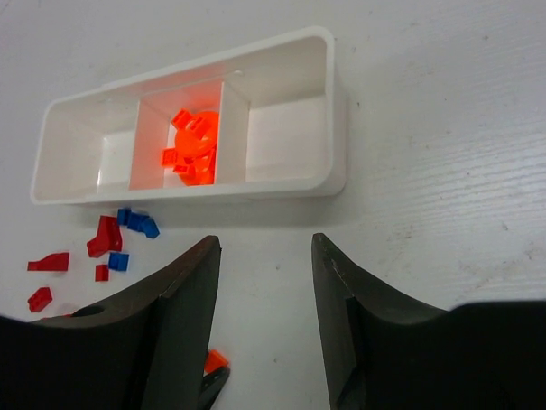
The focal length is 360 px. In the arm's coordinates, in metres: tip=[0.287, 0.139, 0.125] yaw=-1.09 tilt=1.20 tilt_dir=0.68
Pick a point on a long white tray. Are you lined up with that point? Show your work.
Long white tray: at (294, 44)
Spot straight below the gripper: (343, 261)
Gap right in the picture ≈ -0.001 m
Gap up in the picture ≈ 0.126 m
Picture right, in the arm's axes = (cos(yaw), sin(yaw)) = (cos(-1.09), sin(-1.09)) = (0.462, -0.887)
Picture up, in the arm's axes = (-sin(yaw), cos(yaw)) = (0.887, 0.462)
Move = gap right · picture right + gap up · picture up = -0.001 · (0.462, -0.887) + 0.126 · (0.887, 0.462) = (0.111, 0.059) m
Goal = tip + move = (0.287, 0.139) + (0.111, 0.059) = (0.398, 0.198) m
Distance to move = √(0.111² + 0.059²) = 0.126 m
Lined up (within 0.02 m)? 0.126 ≥ 0.02, so no
